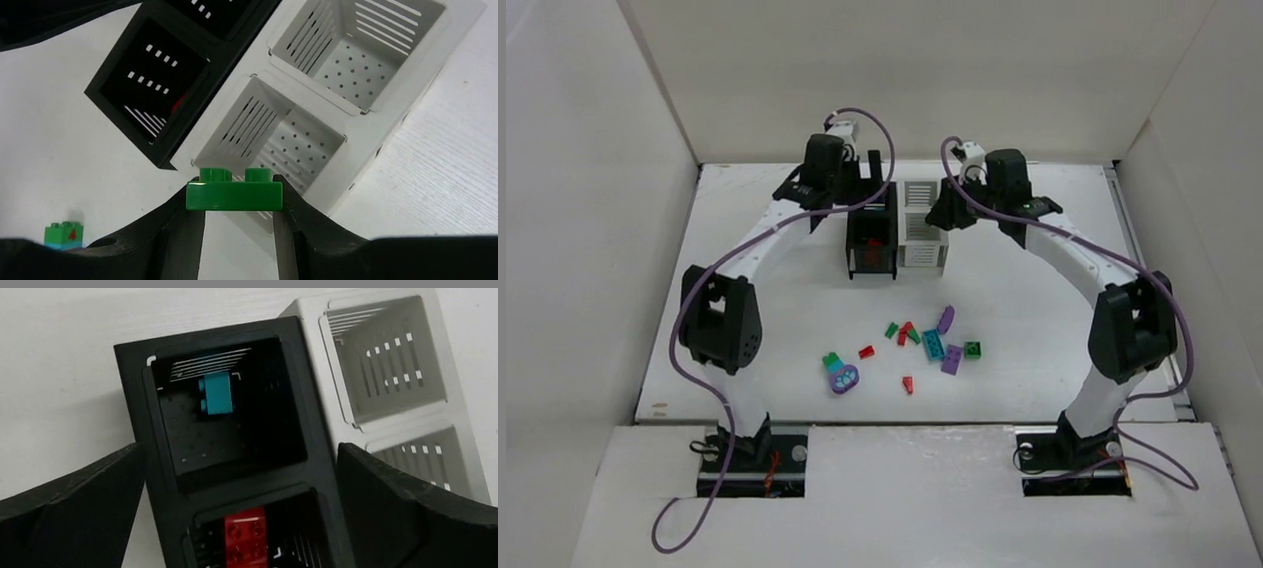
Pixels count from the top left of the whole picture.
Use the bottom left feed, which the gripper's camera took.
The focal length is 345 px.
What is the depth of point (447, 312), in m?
0.402
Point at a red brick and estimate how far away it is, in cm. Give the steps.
Position in the image: (246, 543)
Endpoints: (225, 544), (266, 542)
Apparent span = sqrt((266 - 225)^2 + (544 - 542)^2) = 41 px
True span ≈ 3.1 cm
Distance from the camera = focal length * true span / apparent span = 345 * 3.1 / 41 = 26.1 cm
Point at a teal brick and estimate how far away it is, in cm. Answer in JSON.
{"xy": [216, 393], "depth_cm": 26.4}
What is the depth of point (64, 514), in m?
0.086
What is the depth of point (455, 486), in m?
0.241
